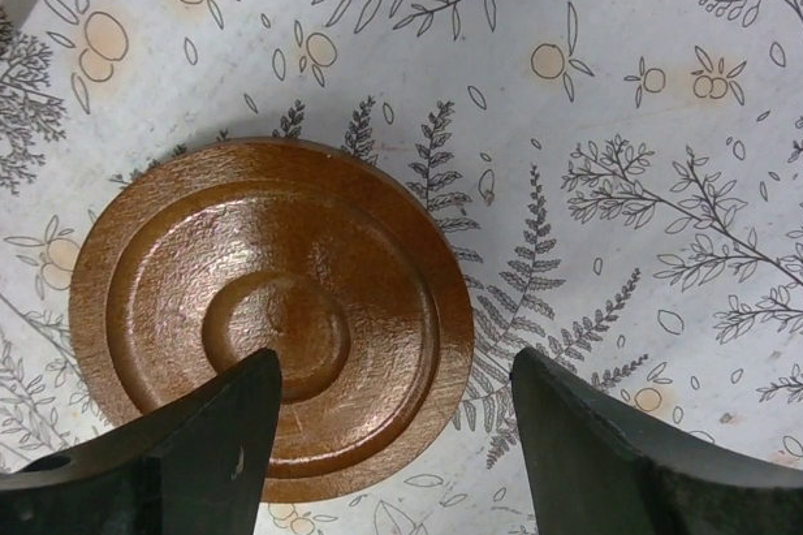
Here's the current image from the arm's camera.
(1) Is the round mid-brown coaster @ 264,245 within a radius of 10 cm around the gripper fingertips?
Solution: Yes
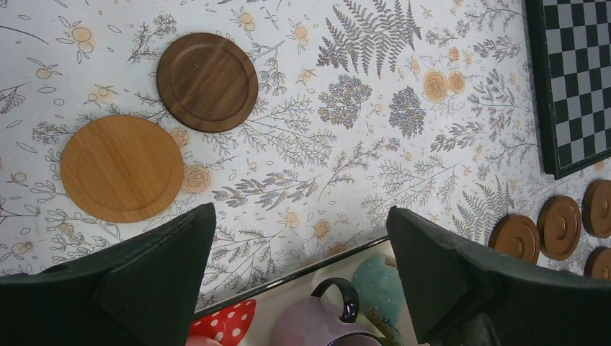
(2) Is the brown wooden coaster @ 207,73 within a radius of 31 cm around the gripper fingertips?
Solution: Yes
